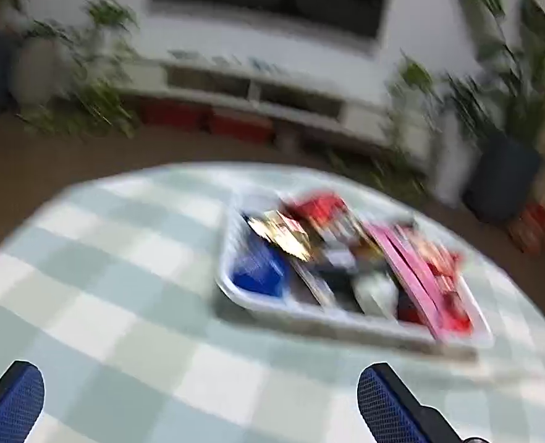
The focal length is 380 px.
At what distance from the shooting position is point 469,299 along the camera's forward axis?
1.216 feet

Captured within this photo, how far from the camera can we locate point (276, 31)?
6.673 feet

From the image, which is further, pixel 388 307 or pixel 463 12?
pixel 463 12

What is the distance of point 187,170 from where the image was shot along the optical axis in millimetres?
529

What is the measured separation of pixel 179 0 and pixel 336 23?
894 millimetres

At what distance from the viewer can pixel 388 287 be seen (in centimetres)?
31.8

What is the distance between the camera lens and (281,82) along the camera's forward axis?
1.931 m

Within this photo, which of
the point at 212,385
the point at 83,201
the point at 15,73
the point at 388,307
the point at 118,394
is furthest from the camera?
the point at 15,73

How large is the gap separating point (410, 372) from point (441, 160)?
2.000 metres

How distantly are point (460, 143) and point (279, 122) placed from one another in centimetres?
105.5

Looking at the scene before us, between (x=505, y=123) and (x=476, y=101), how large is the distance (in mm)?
242

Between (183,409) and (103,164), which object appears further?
(103,164)

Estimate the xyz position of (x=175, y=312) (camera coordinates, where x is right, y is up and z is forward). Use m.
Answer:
(-0.076, -0.072, 0.288)

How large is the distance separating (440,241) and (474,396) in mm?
292

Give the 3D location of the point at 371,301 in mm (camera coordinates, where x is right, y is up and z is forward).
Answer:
(84, -64, 308)

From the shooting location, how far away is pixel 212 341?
273 millimetres

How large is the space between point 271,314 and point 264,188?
0.262 metres

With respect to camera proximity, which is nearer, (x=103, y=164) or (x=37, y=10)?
(x=103, y=164)

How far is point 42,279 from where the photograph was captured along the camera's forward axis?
27.5 cm

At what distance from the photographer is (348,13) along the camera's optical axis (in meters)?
1.942

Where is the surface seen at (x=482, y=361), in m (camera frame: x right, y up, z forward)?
(0.223, -0.133, 0.329)

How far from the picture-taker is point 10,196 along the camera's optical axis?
3.965 feet

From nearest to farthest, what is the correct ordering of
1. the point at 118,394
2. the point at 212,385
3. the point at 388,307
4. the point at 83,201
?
the point at 118,394
the point at 212,385
the point at 388,307
the point at 83,201
